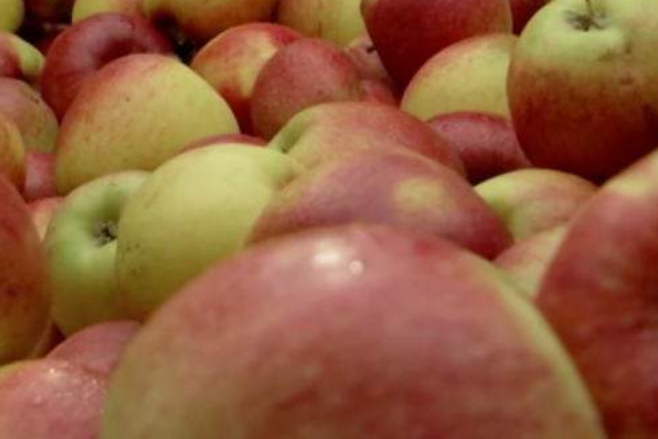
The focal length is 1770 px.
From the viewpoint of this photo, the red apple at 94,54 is 30.8 inches away.
